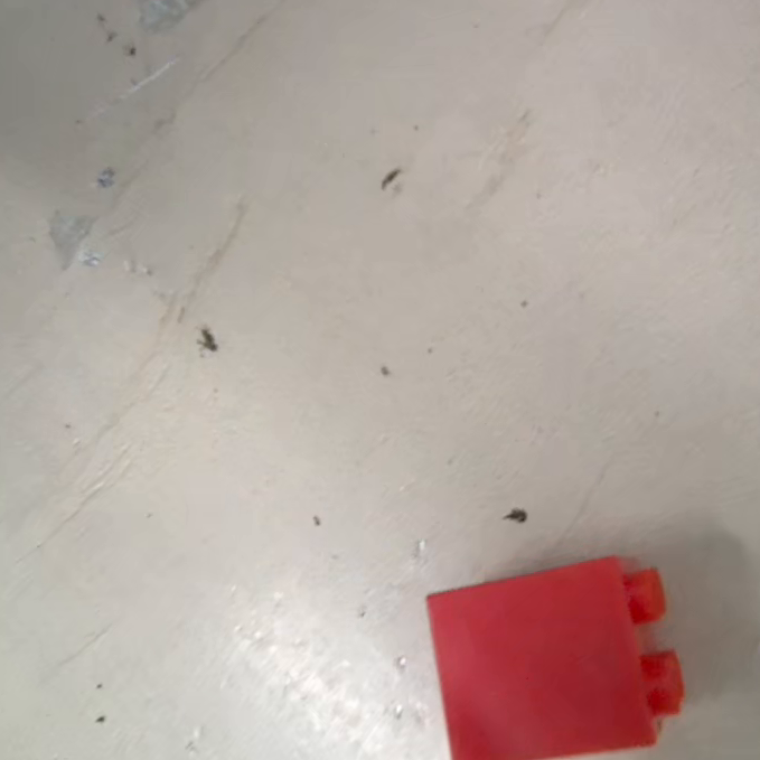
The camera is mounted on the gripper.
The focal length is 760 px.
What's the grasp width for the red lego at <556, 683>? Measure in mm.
Maybe 39 mm.
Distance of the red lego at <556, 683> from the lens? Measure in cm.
Close to 13.8 cm.
